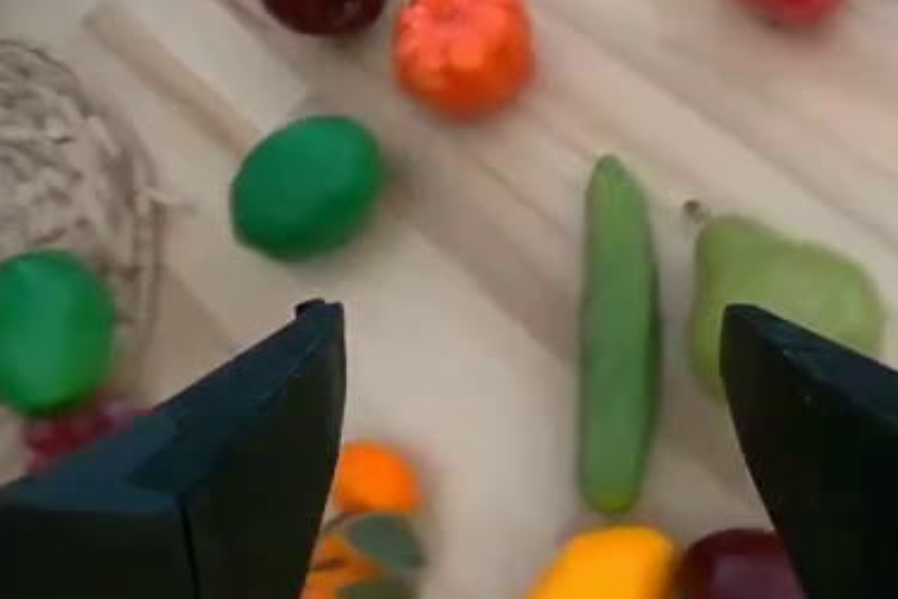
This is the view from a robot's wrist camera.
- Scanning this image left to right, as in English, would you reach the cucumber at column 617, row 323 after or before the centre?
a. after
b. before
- a
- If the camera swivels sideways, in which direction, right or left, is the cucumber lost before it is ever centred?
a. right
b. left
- b
